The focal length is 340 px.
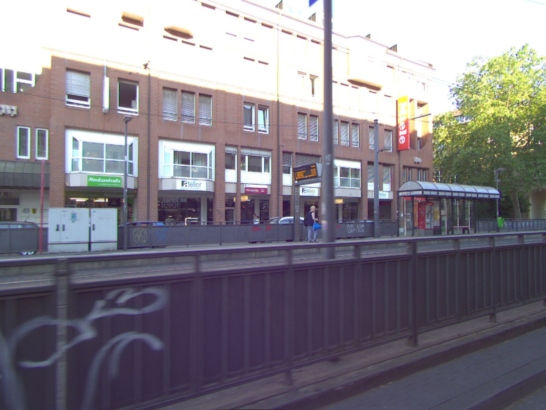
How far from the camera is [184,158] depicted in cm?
2957

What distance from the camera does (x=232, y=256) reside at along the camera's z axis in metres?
11.6

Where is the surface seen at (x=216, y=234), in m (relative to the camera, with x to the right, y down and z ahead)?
(-2.31, 1.16, 13.70)

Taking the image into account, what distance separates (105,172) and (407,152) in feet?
94.6

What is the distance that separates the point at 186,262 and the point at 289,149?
18.4 meters

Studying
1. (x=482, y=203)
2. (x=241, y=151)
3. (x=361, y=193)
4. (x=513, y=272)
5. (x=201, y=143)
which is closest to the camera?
(x=513, y=272)

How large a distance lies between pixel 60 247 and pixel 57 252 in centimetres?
21

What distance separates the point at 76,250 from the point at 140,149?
11.5m

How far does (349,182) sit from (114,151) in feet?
65.7

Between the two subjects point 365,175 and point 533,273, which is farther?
point 365,175

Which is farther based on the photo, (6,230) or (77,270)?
(6,230)

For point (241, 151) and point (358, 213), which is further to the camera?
point (358, 213)

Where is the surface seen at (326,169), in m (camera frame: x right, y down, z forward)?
(0.44, -0.28, 2.83)

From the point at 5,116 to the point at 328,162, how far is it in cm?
2167

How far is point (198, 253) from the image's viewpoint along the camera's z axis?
10888 mm

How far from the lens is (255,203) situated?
2899cm

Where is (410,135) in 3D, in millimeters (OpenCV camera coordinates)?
(14372, -6979, 36315)

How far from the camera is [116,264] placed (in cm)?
953

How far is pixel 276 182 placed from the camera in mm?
26143

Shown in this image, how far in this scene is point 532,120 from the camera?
128 ft

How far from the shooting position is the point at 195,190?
2425 centimetres

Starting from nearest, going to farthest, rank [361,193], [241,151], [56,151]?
[56,151], [241,151], [361,193]

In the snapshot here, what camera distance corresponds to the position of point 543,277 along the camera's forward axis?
15.5ft
